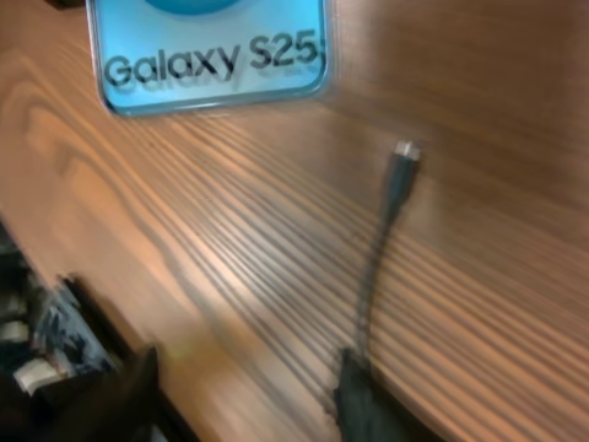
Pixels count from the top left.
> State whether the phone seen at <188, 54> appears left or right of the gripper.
left
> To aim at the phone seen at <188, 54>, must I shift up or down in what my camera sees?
up
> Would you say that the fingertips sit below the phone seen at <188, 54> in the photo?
yes
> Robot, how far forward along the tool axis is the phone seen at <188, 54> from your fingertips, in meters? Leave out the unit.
0.049
